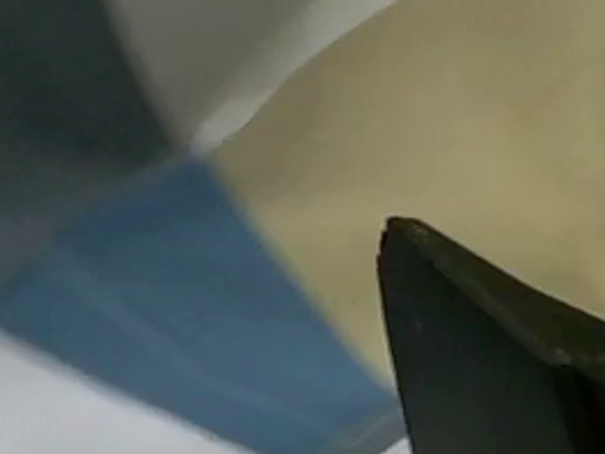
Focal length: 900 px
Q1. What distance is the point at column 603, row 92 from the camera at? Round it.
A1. 0.22m

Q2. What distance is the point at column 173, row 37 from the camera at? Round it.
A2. 0.14m

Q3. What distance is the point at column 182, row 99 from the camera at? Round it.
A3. 0.16m

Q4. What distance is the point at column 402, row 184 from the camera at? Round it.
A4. 0.21m

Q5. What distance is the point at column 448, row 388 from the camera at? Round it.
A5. 0.11m

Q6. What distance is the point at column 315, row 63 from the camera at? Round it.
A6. 0.17m

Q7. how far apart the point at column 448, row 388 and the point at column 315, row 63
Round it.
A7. 0.07m

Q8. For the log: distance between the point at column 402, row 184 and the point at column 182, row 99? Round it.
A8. 0.07m

